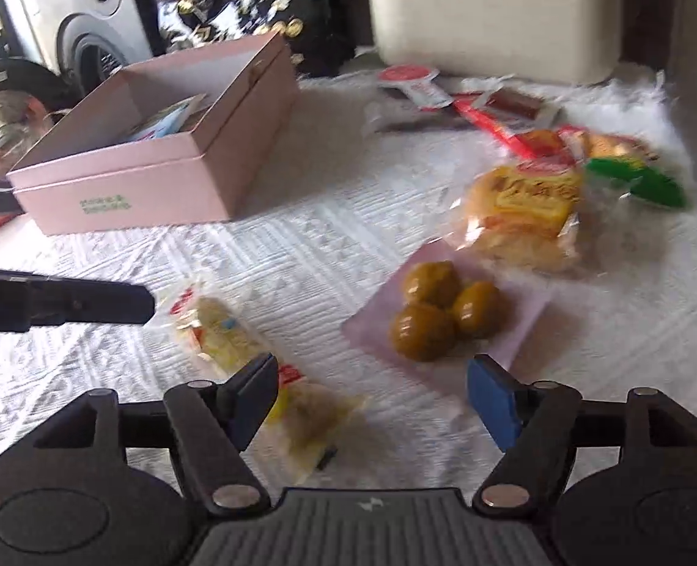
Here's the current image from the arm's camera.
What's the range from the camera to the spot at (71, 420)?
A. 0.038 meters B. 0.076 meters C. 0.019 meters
B
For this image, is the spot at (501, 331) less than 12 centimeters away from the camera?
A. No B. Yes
A
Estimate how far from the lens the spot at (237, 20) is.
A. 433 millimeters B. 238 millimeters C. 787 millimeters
A
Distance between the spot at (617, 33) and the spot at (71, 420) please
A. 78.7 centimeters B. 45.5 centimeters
B
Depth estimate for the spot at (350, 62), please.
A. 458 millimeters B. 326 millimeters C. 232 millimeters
A
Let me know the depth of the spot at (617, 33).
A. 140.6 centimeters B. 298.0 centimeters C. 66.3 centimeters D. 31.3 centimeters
D
